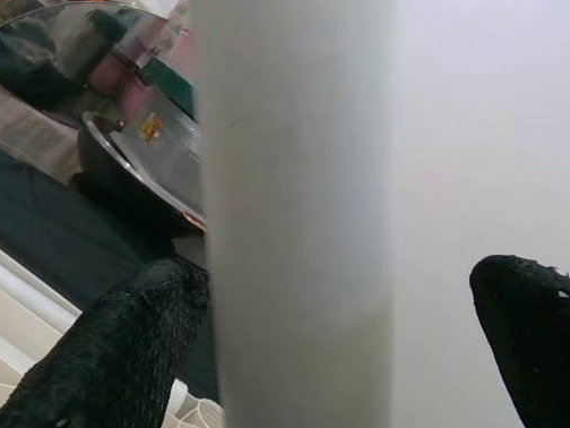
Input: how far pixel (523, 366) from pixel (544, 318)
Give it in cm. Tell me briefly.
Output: The distance of pixel (523, 366) from pixel (544, 318) is about 1.0 centimeters.
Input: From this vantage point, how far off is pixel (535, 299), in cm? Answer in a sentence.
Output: From the viewpoint of this photo, pixel (535, 299) is 7.9 centimeters away.
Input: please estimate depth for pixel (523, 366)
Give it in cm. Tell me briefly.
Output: By my estimate, pixel (523, 366) is 7.9 centimeters from the camera.
